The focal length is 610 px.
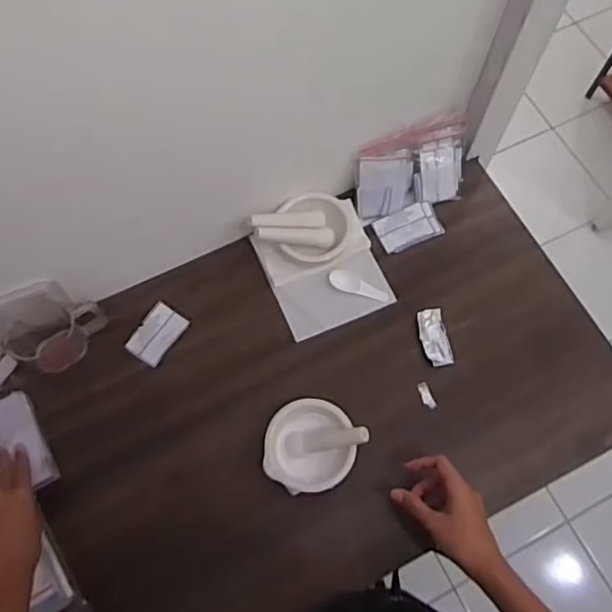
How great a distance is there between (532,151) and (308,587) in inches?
57.64

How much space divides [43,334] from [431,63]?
582 millimetres

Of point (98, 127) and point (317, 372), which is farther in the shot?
point (317, 372)

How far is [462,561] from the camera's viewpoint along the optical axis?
59.3cm

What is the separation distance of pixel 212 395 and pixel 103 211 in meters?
0.26

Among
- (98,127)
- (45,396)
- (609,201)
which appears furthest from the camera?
(609,201)

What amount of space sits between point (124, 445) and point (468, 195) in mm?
566

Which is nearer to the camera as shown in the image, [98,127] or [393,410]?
[98,127]

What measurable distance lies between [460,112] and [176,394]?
51.7cm

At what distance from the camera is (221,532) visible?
73.4cm

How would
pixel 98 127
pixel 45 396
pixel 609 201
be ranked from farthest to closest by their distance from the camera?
pixel 609 201
pixel 45 396
pixel 98 127

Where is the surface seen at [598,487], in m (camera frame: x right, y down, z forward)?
(0.710, 0.441, 1.491)

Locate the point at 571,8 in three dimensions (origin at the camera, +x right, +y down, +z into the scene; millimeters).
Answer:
(941, -1054, 2174)

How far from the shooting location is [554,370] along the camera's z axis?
74.7cm

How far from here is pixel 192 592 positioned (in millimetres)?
702

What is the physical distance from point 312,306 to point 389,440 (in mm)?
196

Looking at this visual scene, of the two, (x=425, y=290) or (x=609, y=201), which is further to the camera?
(x=609, y=201)

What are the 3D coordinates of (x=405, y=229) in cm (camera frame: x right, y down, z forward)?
(13.6, -10.5, 83.6)

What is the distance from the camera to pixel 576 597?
4.763 ft

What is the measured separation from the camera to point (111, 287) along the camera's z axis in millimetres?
762

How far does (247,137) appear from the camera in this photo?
2.489 feet

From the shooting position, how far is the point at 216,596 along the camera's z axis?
707mm

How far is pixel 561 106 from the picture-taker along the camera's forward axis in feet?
6.79
